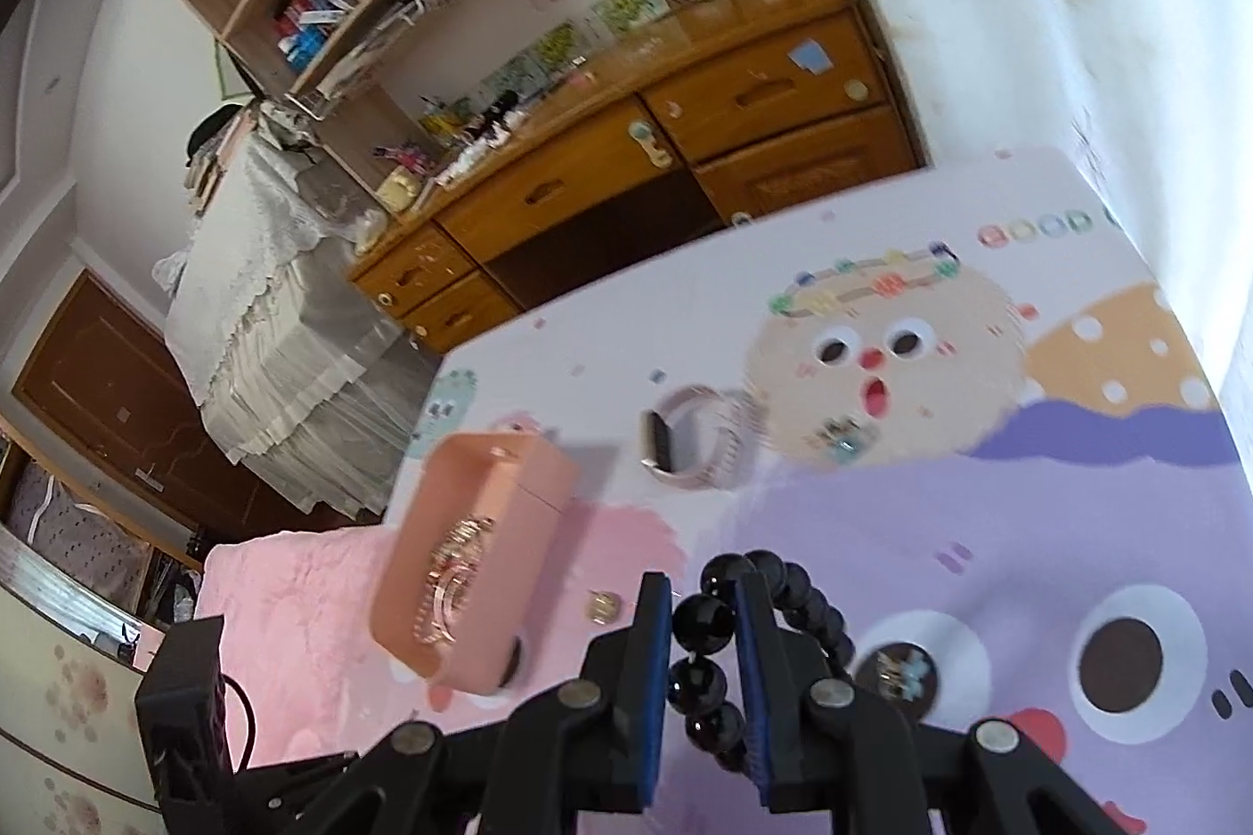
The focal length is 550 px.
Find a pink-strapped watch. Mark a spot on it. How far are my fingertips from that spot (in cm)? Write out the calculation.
Where the fingertips would meet: pixel (705, 595), depth: about 12.9 cm
Pink-strapped watch: pixel (726, 413), depth: about 31.0 cm
Ahead = object depth - fingertip depth = 31.0 - 12.9 = 18.1 cm
Right of the fingertips: about 1.3 cm
Down from the fingertips: about -5.5 cm
Total distance = sqrt(ahead^2 + right^2 + down^2) = sqrt(18.1^2 + 1.3^2 + (-5.5)^2) = 19.0 cm
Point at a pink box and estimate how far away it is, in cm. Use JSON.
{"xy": [499, 469], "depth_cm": 42.1}
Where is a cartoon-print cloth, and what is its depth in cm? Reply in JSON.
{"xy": [998, 461], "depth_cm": 23.3}
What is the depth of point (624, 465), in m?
0.355
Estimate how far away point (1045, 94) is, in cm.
28.4
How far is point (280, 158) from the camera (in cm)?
89.6
